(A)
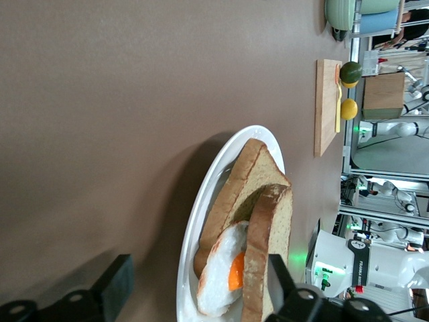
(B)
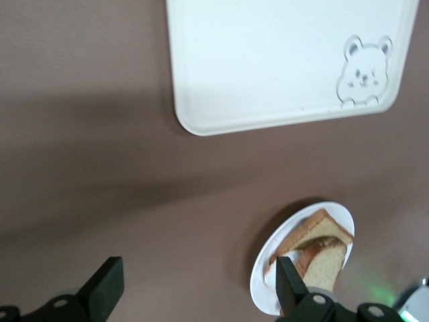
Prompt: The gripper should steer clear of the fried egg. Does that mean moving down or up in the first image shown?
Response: up

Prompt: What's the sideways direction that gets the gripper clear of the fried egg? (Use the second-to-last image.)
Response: left

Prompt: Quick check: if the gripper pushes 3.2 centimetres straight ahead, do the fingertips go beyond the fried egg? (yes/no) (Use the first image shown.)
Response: no

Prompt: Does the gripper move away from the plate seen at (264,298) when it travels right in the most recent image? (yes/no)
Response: no

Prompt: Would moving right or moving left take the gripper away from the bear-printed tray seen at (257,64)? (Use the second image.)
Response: left

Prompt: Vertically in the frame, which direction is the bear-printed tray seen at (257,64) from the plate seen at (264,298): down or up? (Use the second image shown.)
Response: up

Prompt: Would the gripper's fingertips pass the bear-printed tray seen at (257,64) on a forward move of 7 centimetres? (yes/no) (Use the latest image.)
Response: no

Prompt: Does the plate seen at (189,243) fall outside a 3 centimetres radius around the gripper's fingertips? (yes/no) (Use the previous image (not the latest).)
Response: no

